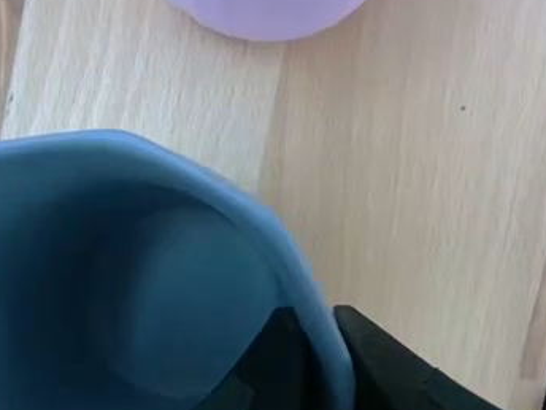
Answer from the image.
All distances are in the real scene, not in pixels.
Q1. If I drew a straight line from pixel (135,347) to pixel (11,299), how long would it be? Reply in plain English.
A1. Best guess: 3.8 centimeters.

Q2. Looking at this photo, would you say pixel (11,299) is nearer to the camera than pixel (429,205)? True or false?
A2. True

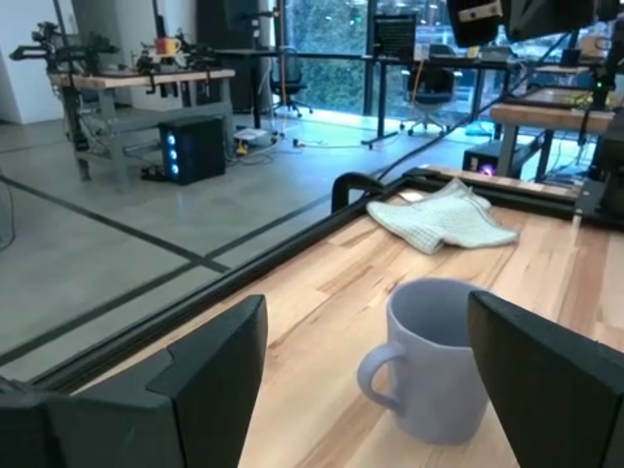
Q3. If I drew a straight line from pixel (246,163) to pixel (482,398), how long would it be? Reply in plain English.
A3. Best guess: 375.6 centimeters.

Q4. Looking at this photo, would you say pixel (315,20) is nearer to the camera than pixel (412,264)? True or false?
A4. False

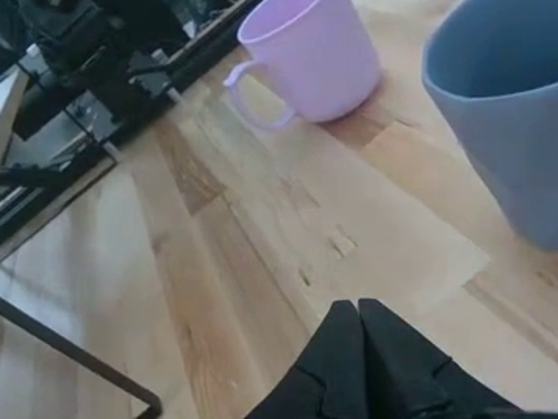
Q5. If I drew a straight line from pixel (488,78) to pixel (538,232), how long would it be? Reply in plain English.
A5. Best guess: 7.4 centimeters.

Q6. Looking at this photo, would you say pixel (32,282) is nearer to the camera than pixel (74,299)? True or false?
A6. False

